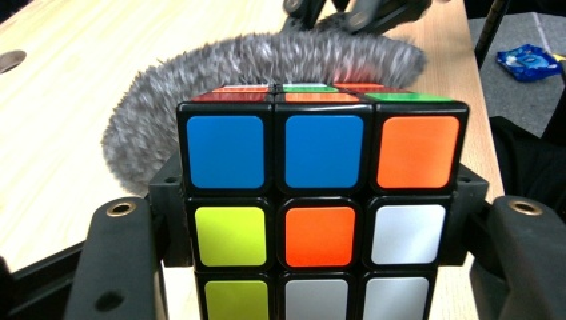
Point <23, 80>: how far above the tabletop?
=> It's 0.0cm up.
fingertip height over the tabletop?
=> I'd estimate 8.2cm.
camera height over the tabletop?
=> It's 17.8cm up.
